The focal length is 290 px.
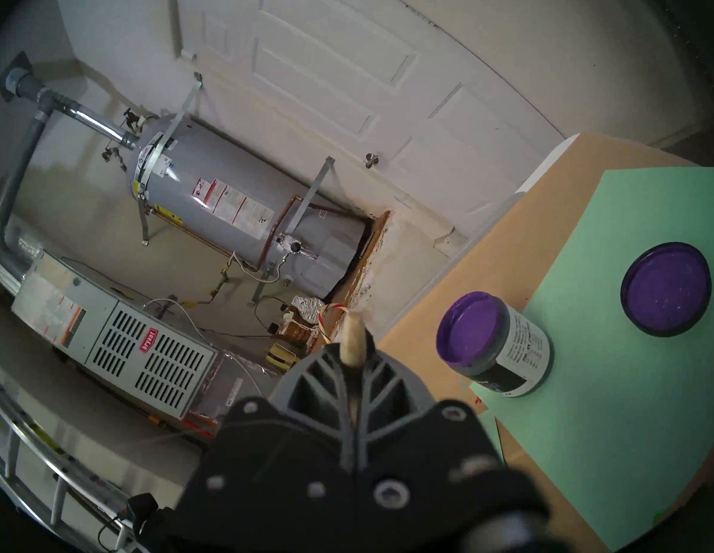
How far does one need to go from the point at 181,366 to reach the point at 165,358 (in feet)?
0.26

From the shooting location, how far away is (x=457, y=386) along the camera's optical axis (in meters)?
0.32

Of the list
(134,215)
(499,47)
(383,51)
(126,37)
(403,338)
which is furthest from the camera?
(134,215)

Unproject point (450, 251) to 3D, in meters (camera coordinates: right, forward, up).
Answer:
(0.595, 1.827, 0.162)

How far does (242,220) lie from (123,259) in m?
1.03

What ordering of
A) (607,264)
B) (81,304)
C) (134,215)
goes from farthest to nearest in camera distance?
(134,215) > (81,304) > (607,264)

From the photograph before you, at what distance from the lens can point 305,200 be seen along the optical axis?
163.2 cm

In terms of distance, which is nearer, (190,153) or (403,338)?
(403,338)

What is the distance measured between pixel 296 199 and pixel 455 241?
0.99 m

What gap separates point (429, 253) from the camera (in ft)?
5.99

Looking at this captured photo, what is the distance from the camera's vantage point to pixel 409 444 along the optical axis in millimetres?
65

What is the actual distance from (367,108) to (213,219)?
1.03 meters

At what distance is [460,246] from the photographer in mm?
1771

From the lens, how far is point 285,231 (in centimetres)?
161.6

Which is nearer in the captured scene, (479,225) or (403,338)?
(403,338)

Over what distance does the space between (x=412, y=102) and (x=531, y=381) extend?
1180 millimetres

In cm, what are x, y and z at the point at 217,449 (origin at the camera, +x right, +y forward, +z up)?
(-3.2, 6.1, -4.0)

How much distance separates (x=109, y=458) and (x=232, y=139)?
1.92 meters

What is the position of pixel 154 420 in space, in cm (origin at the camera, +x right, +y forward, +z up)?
(-116.5, 147.6, -83.6)

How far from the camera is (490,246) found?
39.6 centimetres

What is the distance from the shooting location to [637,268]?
0.631ft

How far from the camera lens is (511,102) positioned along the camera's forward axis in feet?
2.98
